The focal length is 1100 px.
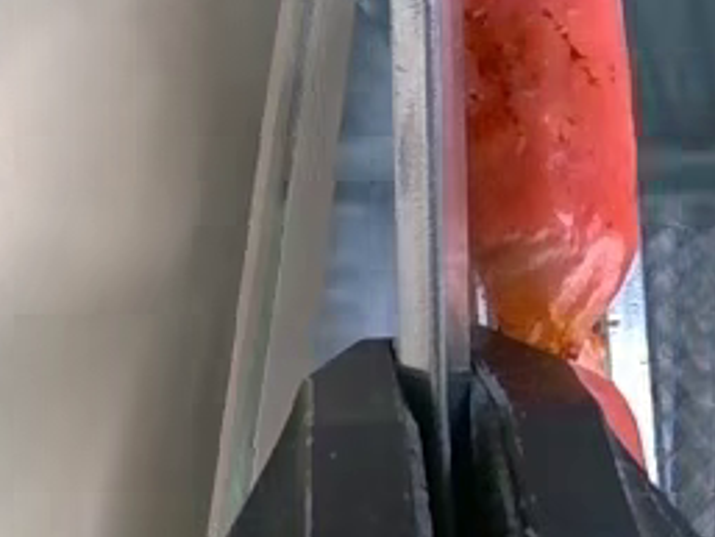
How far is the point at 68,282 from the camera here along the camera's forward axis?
0.245m

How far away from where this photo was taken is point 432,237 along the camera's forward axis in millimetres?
90

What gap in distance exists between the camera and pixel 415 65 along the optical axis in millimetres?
93

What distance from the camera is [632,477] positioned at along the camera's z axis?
7.0cm

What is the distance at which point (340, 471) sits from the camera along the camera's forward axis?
72 mm

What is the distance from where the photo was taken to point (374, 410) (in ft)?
0.265

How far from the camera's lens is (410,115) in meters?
0.093

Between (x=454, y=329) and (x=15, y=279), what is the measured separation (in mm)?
163

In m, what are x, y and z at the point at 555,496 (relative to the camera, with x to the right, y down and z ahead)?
(0.012, 0.014, 0.067)

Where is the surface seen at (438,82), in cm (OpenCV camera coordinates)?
(0.7, -1.6, 9.3)

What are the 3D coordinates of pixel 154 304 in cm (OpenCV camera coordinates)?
(-5.0, 0.9, 26.9)

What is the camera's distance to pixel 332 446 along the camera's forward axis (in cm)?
7.5

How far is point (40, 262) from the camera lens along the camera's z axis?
0.238 meters

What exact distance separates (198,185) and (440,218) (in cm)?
20.6
